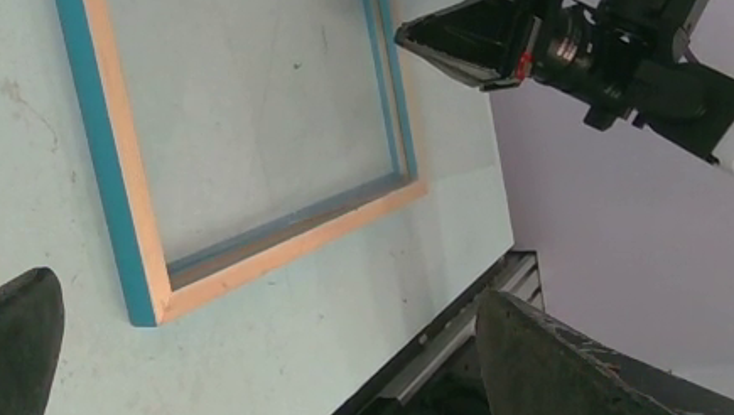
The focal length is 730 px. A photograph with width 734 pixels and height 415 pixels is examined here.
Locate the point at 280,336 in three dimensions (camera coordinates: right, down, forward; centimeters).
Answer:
(-6.0, 8.8, 48.8)

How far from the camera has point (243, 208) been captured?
0.465m

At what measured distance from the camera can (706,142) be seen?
1.787ft

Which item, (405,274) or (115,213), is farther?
(405,274)

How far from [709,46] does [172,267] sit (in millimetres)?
629

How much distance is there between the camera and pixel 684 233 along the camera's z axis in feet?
2.796

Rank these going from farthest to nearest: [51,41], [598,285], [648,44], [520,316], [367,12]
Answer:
[598,285]
[367,12]
[648,44]
[51,41]
[520,316]

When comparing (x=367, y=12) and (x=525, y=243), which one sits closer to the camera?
(x=367, y=12)

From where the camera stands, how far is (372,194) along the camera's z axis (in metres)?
0.596

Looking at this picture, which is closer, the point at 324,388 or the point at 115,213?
the point at 115,213

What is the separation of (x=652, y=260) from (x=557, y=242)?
4.14 inches

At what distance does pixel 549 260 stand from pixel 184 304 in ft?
2.062

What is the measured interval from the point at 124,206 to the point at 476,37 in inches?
12.06

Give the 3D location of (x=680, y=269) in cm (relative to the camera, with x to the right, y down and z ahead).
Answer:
(34.8, 7.0, 86.4)

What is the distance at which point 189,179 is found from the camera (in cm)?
42.3

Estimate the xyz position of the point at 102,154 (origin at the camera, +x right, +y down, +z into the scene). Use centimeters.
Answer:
(-13.6, -2.7, 35.8)

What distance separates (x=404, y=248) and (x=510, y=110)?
0.320 metres

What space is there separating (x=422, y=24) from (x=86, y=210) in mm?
290

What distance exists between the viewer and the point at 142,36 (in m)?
0.397

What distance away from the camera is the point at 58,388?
0.334 metres

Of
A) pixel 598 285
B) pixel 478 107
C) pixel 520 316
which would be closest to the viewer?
pixel 520 316

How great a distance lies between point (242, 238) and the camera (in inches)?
18.15

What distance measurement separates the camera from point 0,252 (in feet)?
1.023
